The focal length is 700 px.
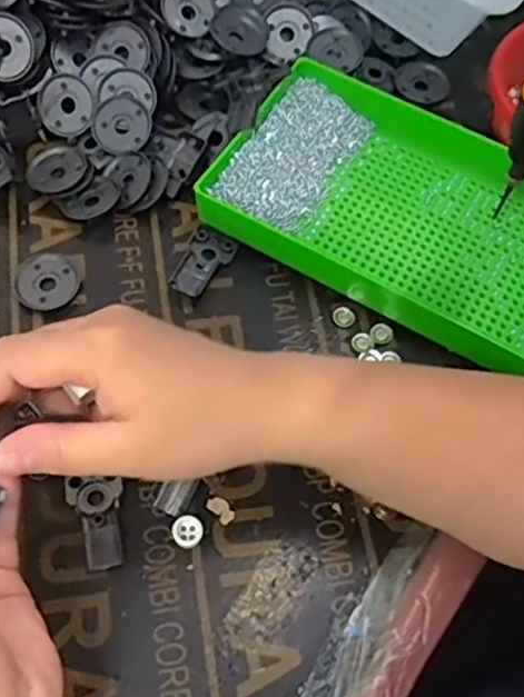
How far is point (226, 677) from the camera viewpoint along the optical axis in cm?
36.5

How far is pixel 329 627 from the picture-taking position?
1.250 feet

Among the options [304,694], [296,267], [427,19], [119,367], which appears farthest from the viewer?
[427,19]

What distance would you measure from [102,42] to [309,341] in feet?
0.904

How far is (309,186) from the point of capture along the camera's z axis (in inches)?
19.54

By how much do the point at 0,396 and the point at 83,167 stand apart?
10.36 inches

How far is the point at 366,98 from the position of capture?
521 mm

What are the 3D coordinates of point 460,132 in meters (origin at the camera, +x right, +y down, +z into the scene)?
(0.137, -0.149, 0.497)

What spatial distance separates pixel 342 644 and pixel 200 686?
0.260 feet

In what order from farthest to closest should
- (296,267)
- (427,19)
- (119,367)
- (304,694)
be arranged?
(427,19), (296,267), (304,694), (119,367)

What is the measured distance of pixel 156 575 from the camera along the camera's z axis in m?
0.387

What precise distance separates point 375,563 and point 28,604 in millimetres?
194

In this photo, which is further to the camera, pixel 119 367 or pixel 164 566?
pixel 164 566

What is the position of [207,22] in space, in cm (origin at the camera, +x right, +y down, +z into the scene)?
(-4.1, -24.5, 53.8)

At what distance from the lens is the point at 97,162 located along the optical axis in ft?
1.677

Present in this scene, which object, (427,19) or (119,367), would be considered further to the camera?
(427,19)

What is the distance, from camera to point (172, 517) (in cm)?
40.2

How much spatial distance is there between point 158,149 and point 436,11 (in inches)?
8.98

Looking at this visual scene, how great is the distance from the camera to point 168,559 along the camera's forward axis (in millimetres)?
391

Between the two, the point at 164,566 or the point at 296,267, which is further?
the point at 296,267

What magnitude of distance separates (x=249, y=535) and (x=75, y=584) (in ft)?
0.334

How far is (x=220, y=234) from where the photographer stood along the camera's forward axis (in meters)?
0.486

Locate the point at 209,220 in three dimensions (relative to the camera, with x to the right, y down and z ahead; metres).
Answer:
(-0.036, -0.087, 0.482)
